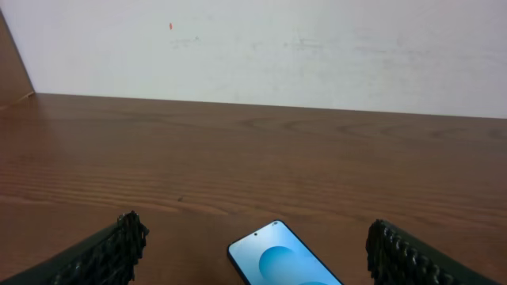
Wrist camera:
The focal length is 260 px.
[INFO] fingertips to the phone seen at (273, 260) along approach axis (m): 0.109
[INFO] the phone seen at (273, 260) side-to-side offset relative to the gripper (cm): 1.9 to the right
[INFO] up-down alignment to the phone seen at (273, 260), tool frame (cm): 14.8 down
